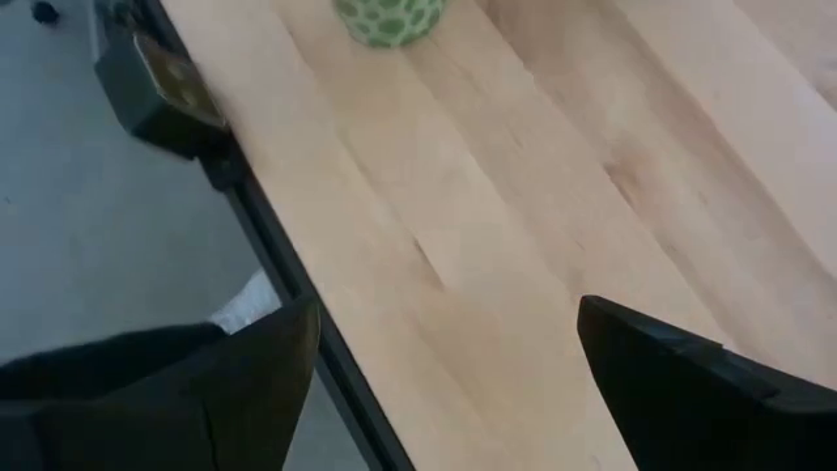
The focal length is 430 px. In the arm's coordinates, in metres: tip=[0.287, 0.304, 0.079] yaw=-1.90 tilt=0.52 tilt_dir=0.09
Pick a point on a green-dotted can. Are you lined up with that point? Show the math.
Green-dotted can: at (387, 24)
Spot straight below the gripper: (482, 299)
Error right in the image ≈ -0.044 m
Error up in the image ≈ 0.136 m
Image right, in the arm's axes = (cos(yaw), sin(yaw)) = (cos(-1.90), sin(-1.90)) = (-0.323, -0.946)
Image up, in the arm's axes = (-sin(yaw), cos(yaw)) = (0.946, -0.323)
Move = error right × image right + error up × image up = -0.044 × (-0.323, -0.946) + 0.136 × (0.946, -0.323) = (0.143, -0.002) m
Goal = tip + move = (0.287, 0.304) + (0.143, -0.002) = (0.430, 0.302) m
Length of the move = √(0.143² + (-0.002)²) = 0.143 m
Lined up (within 0.02 m)? 0.143 ≥ 0.02, so no
